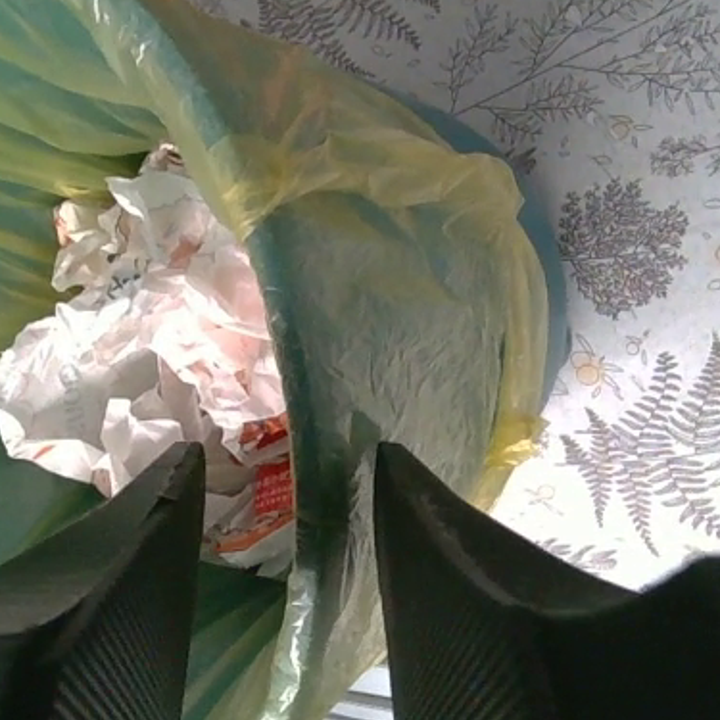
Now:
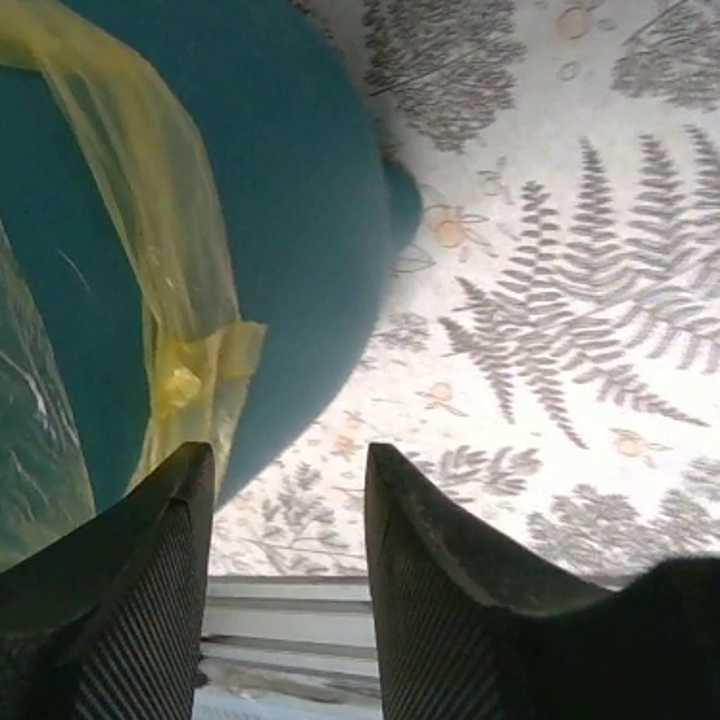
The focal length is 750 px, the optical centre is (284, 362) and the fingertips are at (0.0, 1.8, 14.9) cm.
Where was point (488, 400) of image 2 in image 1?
[585, 505]
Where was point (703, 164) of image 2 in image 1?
out of view
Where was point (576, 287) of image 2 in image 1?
[682, 434]
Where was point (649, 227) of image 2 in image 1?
out of view
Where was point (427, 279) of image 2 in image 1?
[559, 404]
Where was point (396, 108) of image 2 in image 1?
[571, 274]
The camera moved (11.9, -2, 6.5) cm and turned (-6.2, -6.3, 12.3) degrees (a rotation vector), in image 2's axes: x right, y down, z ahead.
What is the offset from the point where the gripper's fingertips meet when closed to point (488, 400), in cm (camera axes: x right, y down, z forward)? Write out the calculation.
Match in image 1: (585, 505)
Lens distortion: small
Without the rotation = (585, 505) rotated by (6.2, 6.3, -12.3) degrees = (698, 349)
Shift in x = 698 − 488 = 210 px
Pixels from centre = 698 − 284 = 414 px
Depth = (focal length × move right − pixels from centre × move ahead) / shift = (750 × 11.9 − 414 × 6.5) / 210 = (8925 − 2691) / 210 = 6234 / 210 = 29.7 cm
Right of the camera = (x − centre x) × depth / focal length = (488 − 284) × 29.7 / 750 = 8.1 cm
Down from the camera = (y − centre y) × depth / focal length = (400 − 362) × 29.7 / 750 = 1.5 cm
Offset = (right, down, depth) − fingertips = (8.1, 1.5, 29.7) − (0.0, 1.8, 14.9) = (8.1, -0.3, 14.8) cm
Between the fingers? no
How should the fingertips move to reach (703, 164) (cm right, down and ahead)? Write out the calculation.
Match in image 1: out of view, so can't triangulate
Depth by eye ≈ 21.6 cm
Right of the camera ≈ 12.2 cm
Down from the camera ≈ -5.8 cm
Offset = (right, down, depth) − fingertips = (12.2, -5.8, 21.6) − (0.0, 1.8, 14.9) = (12.2, -7.6, 6.7) cm
Between the fingers? no
